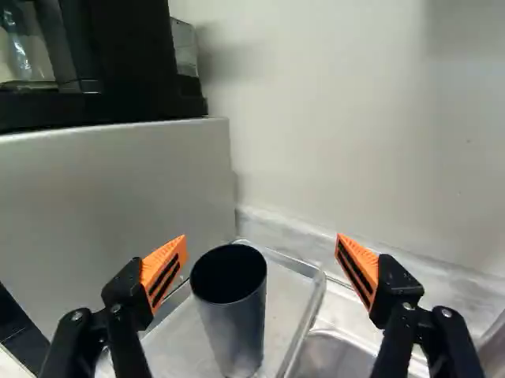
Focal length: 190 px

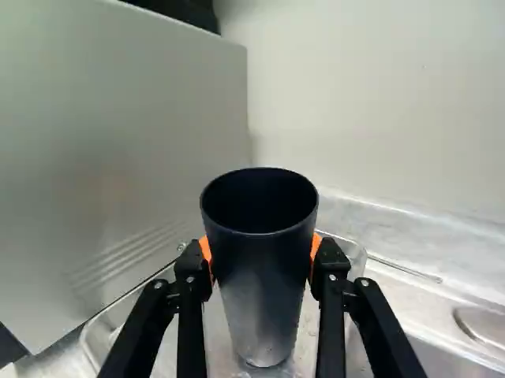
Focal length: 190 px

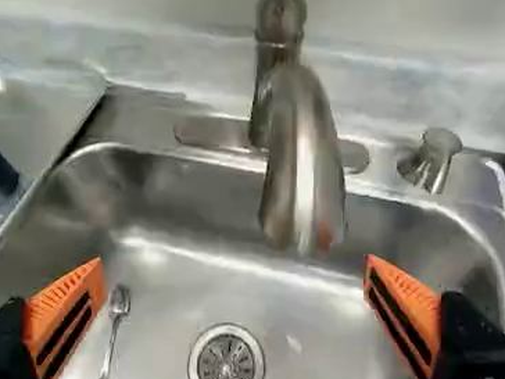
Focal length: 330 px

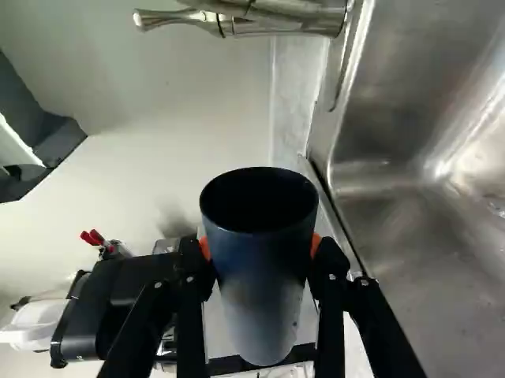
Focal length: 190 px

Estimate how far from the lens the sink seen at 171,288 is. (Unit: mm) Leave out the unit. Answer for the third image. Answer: 540
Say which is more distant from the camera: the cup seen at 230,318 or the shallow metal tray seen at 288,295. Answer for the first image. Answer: shallow metal tray
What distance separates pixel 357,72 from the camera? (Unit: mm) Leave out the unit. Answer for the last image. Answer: 261
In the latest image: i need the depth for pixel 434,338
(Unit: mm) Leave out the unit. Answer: 223
